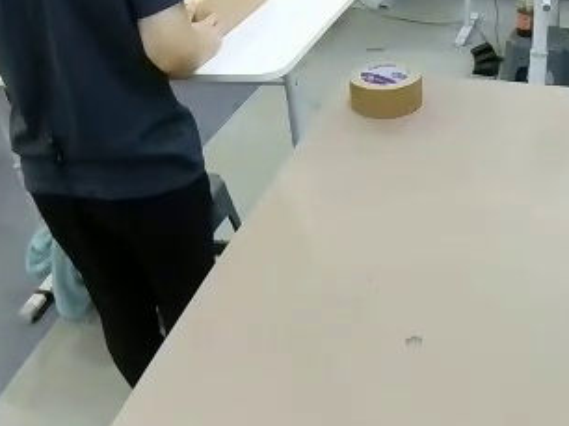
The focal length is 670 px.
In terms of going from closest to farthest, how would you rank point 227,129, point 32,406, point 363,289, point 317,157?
point 363,289, point 317,157, point 32,406, point 227,129

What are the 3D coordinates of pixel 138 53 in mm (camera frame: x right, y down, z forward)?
(-224, -243, 991)

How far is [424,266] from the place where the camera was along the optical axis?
698 millimetres

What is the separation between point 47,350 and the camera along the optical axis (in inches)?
77.98

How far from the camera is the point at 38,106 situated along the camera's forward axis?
105.0 cm

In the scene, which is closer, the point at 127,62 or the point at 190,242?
the point at 127,62

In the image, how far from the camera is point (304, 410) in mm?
567

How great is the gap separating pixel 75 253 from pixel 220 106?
1997 mm

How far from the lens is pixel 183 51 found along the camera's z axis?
0.968 metres

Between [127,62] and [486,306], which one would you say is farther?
[127,62]

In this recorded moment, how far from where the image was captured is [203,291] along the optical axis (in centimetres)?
71.5

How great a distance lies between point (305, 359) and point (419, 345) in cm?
10.7

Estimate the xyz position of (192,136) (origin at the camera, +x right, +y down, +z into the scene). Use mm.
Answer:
(-157, -130, 1133)

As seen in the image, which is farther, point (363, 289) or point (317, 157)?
point (317, 157)

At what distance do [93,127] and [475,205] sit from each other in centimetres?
60.3

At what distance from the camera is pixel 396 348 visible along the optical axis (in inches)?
23.92

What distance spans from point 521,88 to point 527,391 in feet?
2.020

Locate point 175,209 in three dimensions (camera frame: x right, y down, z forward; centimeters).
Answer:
(-18.8, -0.8, 114.9)

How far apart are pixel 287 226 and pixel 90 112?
0.425 m

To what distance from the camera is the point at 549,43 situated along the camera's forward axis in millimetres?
2396

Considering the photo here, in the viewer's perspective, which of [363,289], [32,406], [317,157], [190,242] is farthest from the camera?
[32,406]

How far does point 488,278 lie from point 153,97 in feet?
2.057

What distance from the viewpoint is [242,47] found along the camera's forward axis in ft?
4.361
